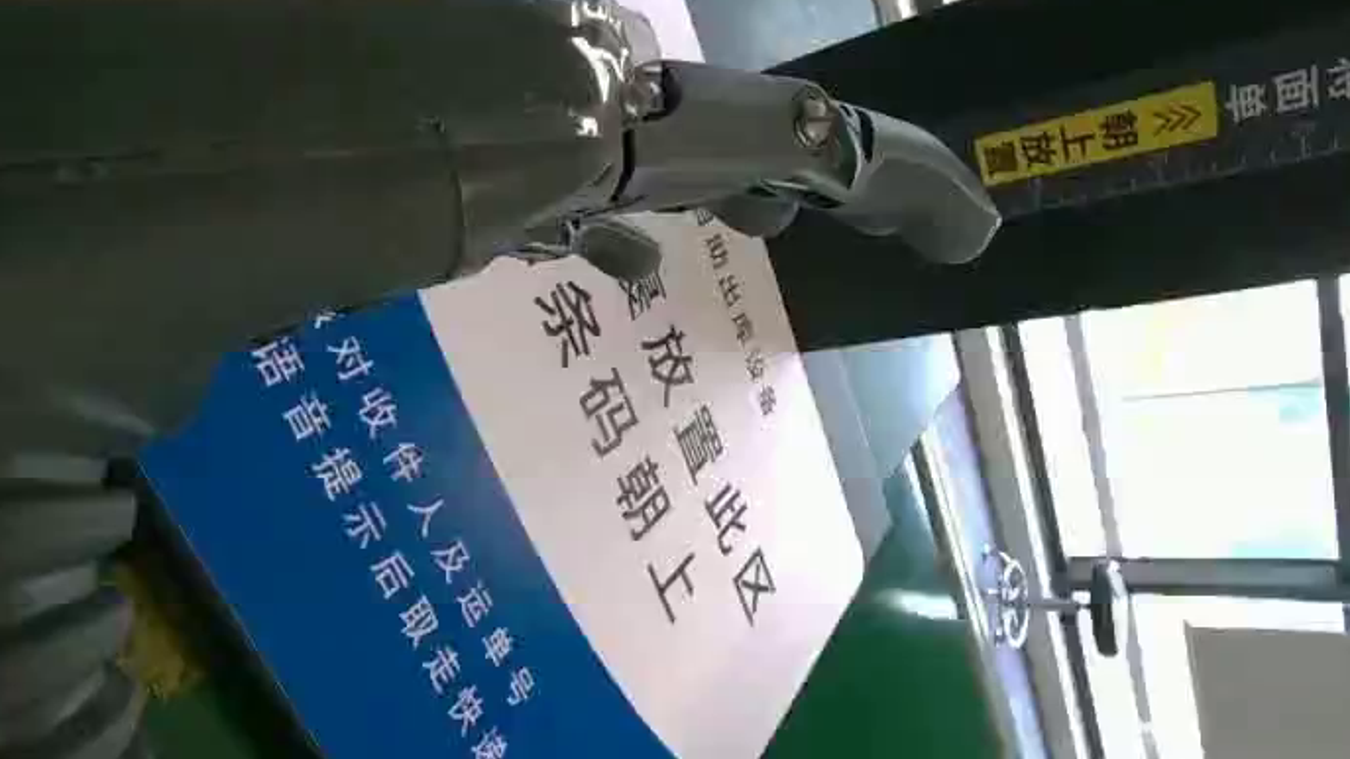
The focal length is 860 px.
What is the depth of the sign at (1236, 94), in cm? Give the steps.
Actual size ≈ 4.5 cm
Edge pixels: (1224, 48), (1257, 170)
Size in the image = √((1257 - 1224)² + (170 - 48)²) = 126 px
Depth = focal length · actual size / size in the image = 860 · 4.5 / 126 = 30.7 cm
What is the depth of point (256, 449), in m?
0.220
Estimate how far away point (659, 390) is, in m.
0.357
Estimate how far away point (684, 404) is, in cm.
37.0
